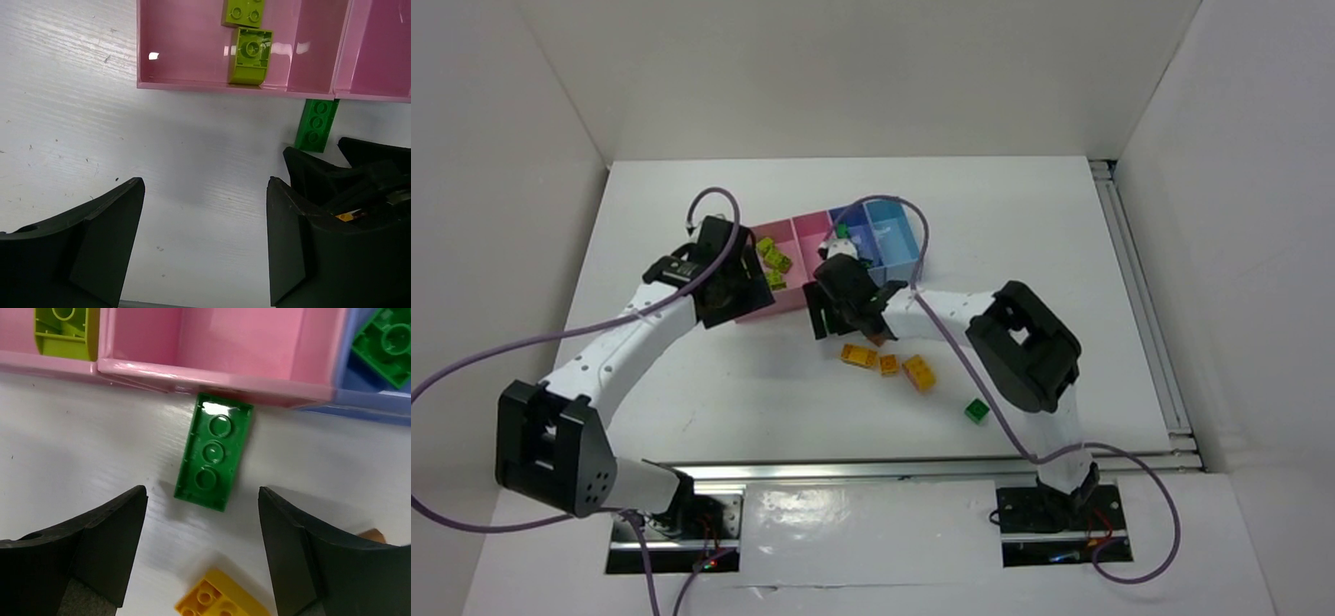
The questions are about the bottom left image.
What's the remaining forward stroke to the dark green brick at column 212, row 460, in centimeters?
1.5 centimeters.
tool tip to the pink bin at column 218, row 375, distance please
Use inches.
Estimated at 3.3 inches.
